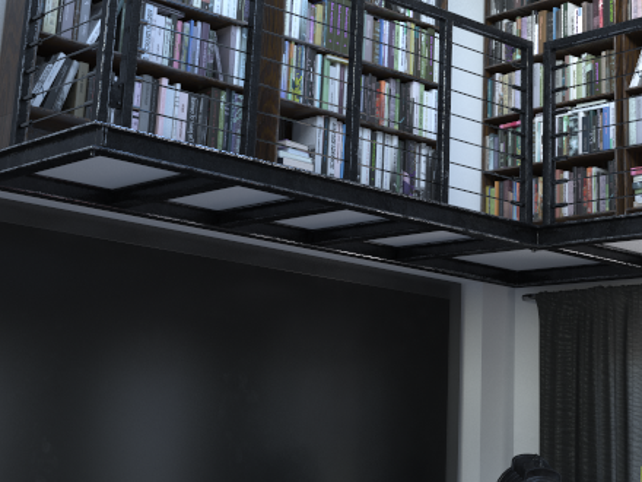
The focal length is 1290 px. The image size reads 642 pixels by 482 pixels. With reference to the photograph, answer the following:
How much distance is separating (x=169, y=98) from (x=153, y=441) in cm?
144

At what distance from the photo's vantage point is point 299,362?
606cm

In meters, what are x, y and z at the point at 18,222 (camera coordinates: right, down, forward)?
(-1.21, -0.07, 5.16)

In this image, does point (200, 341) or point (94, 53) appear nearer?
point (94, 53)

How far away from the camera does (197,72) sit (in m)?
5.36

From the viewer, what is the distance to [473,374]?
6.73 meters

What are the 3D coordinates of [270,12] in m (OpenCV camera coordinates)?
(-0.22, -1.02, 5.72)

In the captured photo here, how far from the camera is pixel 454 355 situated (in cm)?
674

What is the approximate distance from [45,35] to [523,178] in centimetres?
215

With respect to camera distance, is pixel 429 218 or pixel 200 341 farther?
pixel 200 341

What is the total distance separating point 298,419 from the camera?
6.03m

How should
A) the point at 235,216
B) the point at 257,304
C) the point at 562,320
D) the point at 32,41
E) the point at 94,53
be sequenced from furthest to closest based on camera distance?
1. the point at 562,320
2. the point at 257,304
3. the point at 235,216
4. the point at 94,53
5. the point at 32,41

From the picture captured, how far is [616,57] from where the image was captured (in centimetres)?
626

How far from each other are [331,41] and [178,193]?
51.7 inches

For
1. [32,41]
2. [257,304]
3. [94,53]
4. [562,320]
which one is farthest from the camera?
[562,320]

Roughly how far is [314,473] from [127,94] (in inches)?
95.2

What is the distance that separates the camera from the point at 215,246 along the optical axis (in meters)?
5.79

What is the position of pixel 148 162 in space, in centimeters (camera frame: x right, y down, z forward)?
(-59, -26, 435)

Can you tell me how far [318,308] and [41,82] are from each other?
1.91 metres

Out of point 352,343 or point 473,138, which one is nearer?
point 352,343

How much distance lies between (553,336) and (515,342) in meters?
0.34

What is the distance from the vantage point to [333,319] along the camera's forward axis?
20.4 ft

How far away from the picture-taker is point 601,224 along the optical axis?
5.40 m
